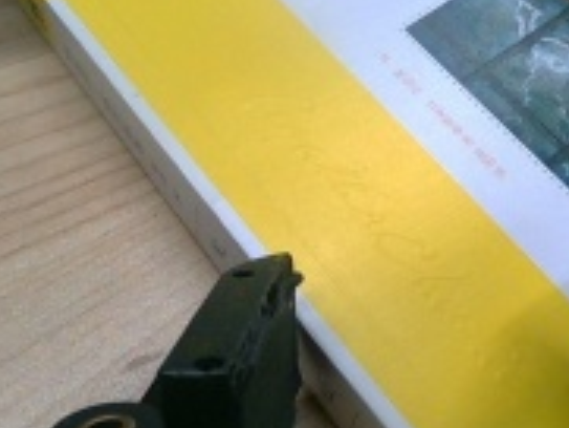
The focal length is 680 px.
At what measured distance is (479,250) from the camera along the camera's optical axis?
116mm

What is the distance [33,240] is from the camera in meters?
0.13

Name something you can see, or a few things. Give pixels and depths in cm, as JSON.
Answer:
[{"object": "book", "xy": [378, 130], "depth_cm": 13.0}]

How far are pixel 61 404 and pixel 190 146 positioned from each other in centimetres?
4.9

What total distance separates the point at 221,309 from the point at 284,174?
2.01 inches

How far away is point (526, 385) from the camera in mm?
91

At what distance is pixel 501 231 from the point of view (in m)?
0.11

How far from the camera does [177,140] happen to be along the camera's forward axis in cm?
13.0

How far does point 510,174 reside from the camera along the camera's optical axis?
0.12 metres

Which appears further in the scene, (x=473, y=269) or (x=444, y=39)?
(x=444, y=39)

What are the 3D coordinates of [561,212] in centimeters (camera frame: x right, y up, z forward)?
(4.6, 0.0, 10.9)

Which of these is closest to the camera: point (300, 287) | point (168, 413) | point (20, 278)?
point (168, 413)

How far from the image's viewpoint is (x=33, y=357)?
0.379ft

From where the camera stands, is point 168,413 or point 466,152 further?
point 466,152

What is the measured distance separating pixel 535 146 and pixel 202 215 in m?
0.06

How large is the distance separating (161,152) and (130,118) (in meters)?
0.01

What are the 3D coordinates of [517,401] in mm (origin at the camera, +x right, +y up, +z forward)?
(33, -26, 90)

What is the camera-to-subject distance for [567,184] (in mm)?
115
